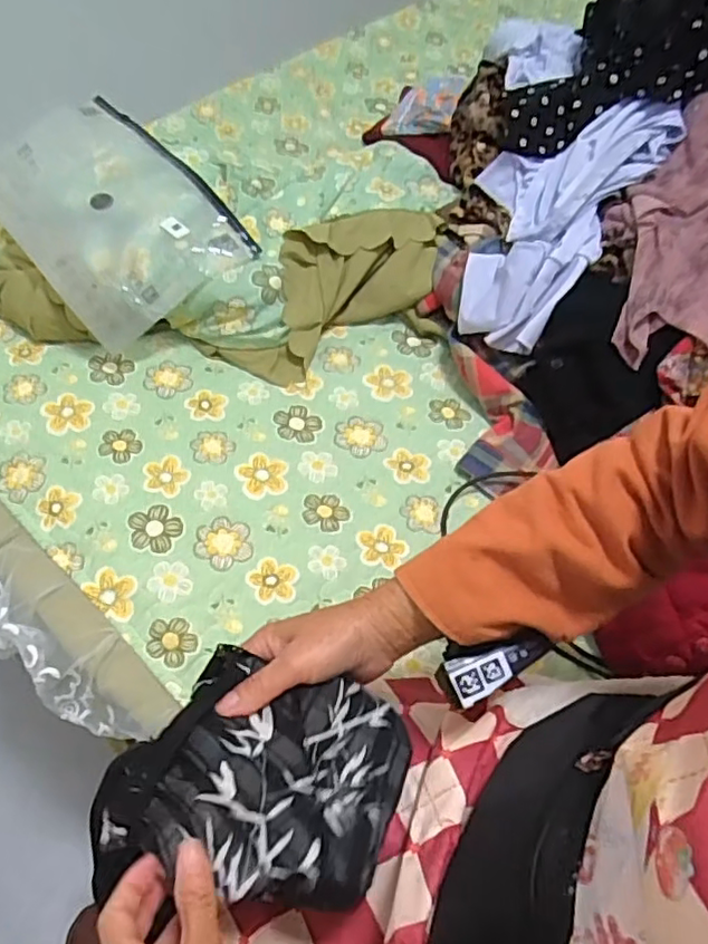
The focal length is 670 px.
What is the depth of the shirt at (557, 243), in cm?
73.7
